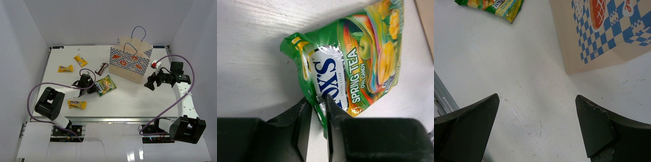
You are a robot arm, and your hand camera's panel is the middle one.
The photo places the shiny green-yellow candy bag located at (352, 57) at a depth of thirteen centimetres.
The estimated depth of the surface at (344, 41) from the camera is twelve centimetres.
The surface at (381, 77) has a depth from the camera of sixteen centimetres.
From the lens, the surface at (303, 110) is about eleven centimetres away.
